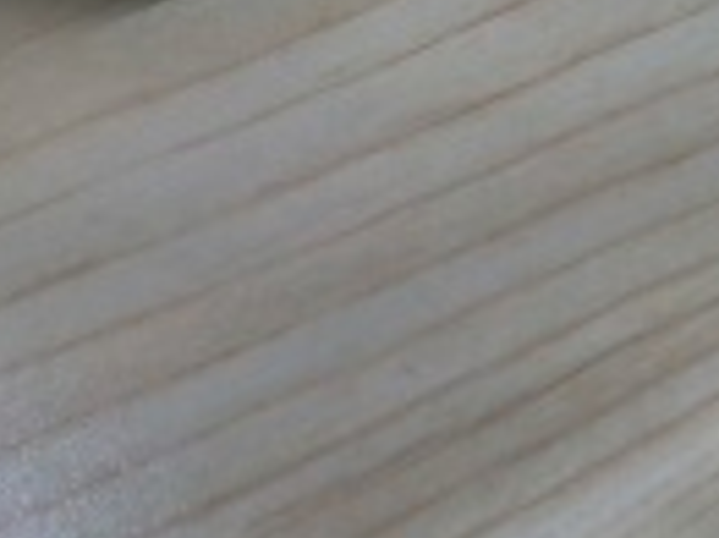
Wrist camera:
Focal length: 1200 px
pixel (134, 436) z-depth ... 8.5 cm
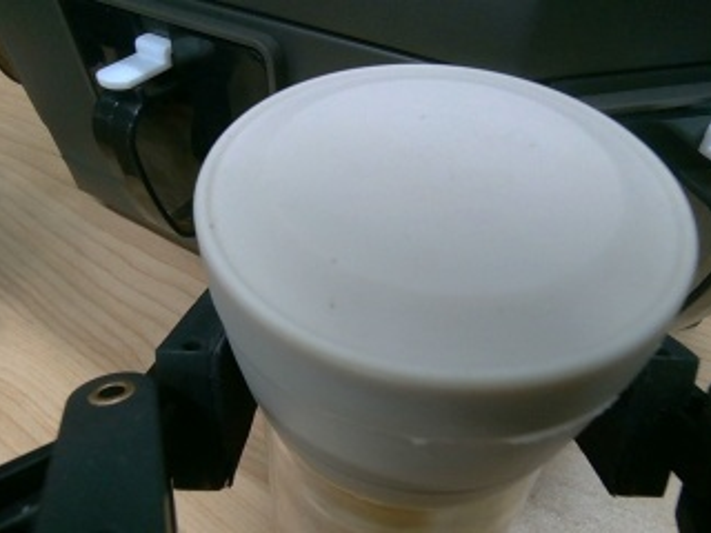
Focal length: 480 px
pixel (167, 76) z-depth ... 13.0 cm
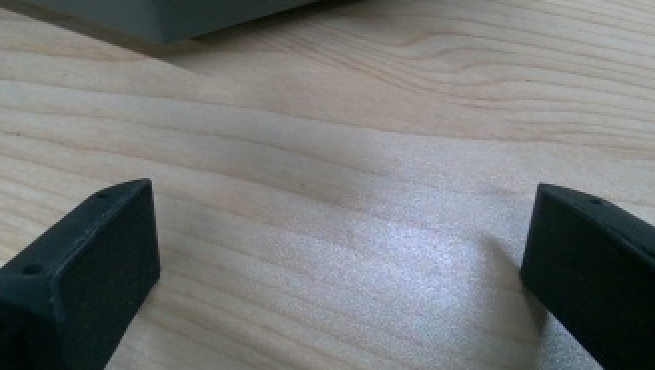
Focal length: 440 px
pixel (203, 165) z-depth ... 8.7 cm
